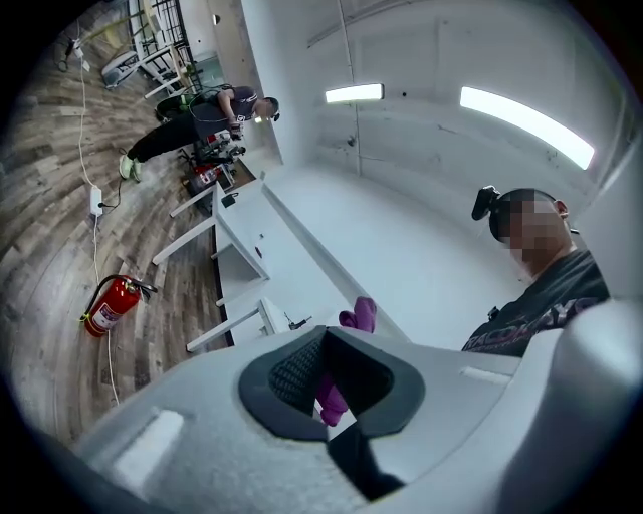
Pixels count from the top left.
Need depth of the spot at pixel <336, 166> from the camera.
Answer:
124.6 in
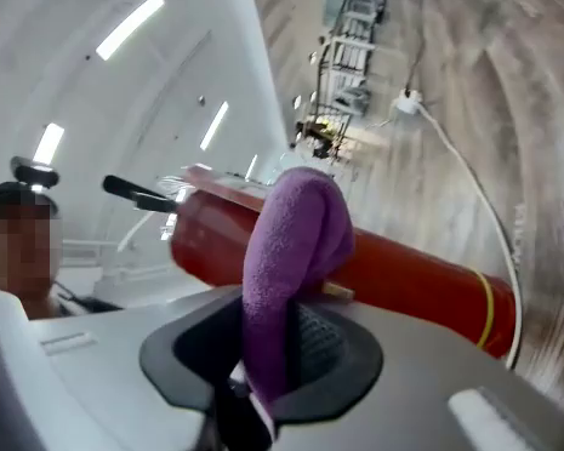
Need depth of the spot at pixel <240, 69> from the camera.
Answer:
142.9 in
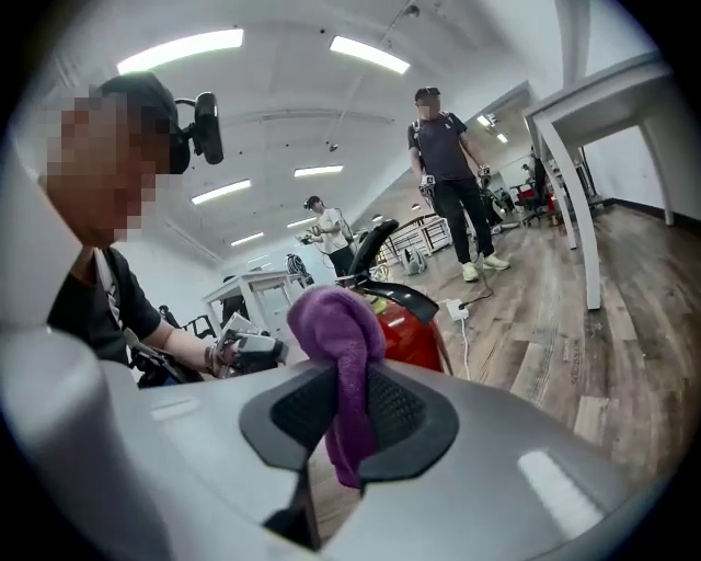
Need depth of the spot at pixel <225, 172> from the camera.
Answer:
110.3 in
